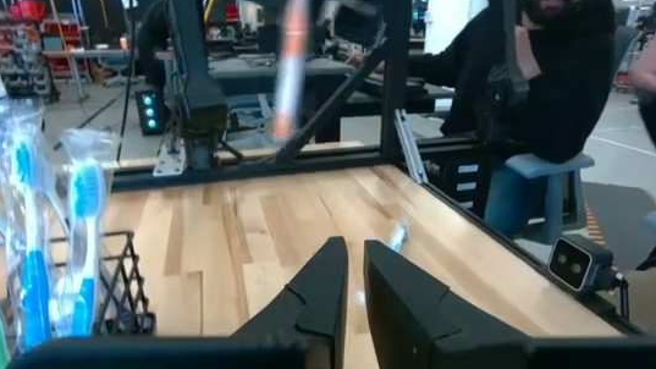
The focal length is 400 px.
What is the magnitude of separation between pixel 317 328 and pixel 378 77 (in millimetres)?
714

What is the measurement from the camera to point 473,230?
53.7cm

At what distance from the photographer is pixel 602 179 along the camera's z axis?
2.851m

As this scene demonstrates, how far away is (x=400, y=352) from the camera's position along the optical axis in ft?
0.245

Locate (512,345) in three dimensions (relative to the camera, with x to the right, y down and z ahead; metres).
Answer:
(0.018, 0.016, 0.039)

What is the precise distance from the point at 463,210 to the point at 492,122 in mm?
348

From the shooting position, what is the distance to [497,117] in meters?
0.854

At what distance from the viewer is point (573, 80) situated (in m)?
0.801

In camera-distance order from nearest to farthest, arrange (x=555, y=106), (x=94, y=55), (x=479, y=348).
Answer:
(x=479, y=348) < (x=555, y=106) < (x=94, y=55)

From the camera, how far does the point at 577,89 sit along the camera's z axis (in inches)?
31.72

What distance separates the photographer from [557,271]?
0.418 meters

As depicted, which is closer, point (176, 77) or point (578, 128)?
point (176, 77)

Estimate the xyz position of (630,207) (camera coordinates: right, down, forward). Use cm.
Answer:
(183.5, 13.7, 241.7)

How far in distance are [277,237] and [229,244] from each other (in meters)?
0.063

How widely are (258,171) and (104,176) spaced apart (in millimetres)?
515

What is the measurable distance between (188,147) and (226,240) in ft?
0.786

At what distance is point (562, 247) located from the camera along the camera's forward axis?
1.350 ft

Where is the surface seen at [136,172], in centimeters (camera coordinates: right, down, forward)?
(-34.6, -2.1, 70.2)

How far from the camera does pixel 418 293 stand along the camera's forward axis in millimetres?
74

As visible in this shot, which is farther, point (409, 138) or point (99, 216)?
point (409, 138)

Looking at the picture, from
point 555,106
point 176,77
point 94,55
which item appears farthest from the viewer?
point 94,55

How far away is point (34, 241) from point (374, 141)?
793 millimetres

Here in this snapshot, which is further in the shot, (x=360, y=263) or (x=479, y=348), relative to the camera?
(x=360, y=263)
